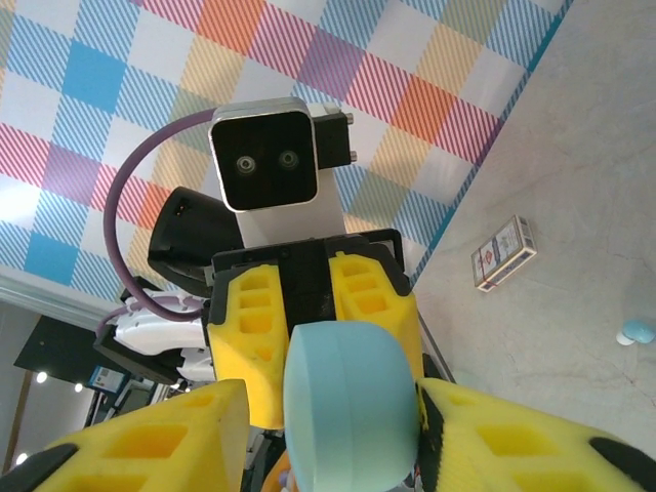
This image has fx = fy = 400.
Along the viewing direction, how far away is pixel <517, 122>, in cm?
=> 61.3 centimetres
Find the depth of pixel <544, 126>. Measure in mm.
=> 539 millimetres
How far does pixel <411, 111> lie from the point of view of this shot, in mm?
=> 691 millimetres
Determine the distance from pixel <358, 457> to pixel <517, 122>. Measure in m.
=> 0.651 metres
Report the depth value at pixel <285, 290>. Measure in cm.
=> 17.8 centimetres
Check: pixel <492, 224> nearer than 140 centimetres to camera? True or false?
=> true
